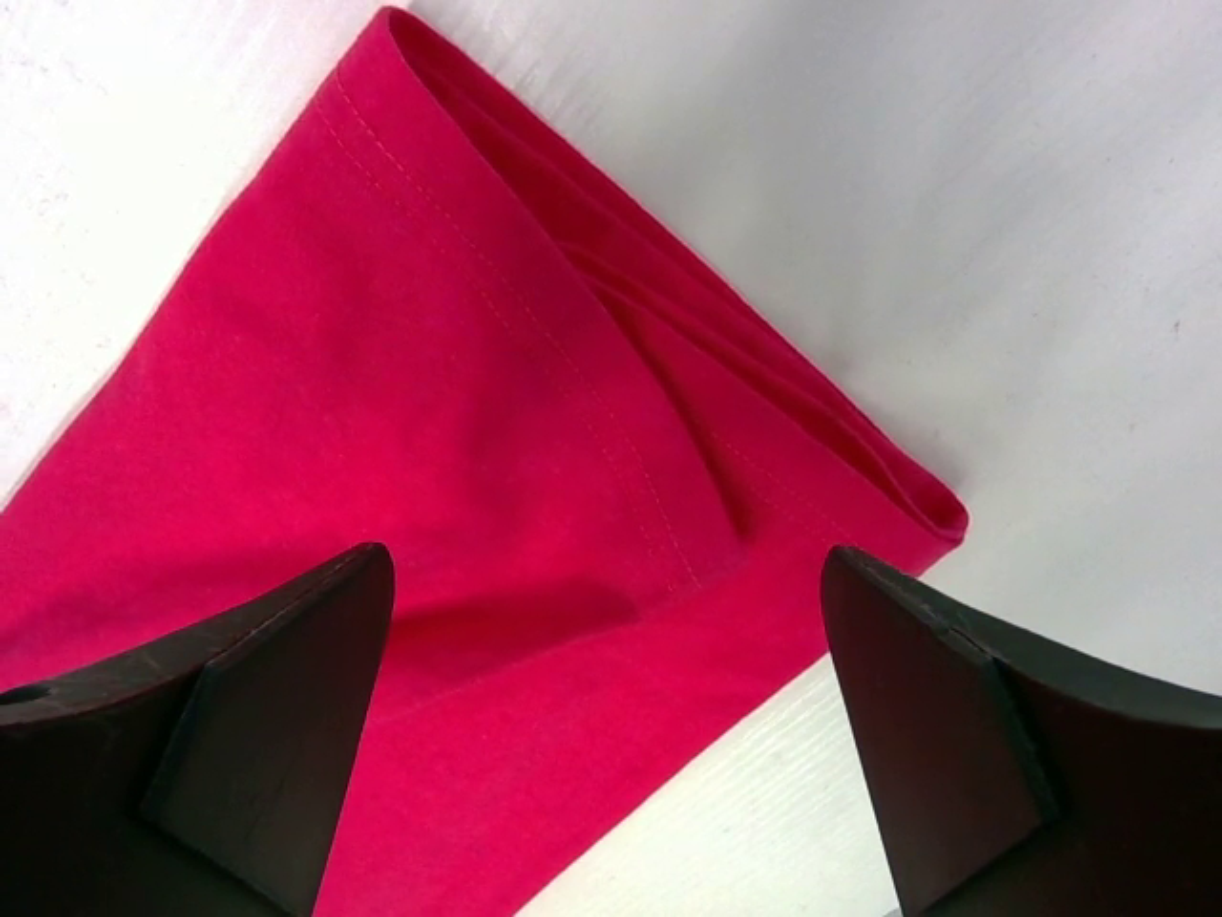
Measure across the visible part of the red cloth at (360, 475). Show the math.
Real size: about 18.6 cm
Opposite edges: (162, 307), (690, 757)
Size in pixels = sqrt((690 - 162)^2 + (757 - 307)^2) = 694 px
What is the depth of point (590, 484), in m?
0.185
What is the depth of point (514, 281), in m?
0.163
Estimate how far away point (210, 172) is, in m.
0.157
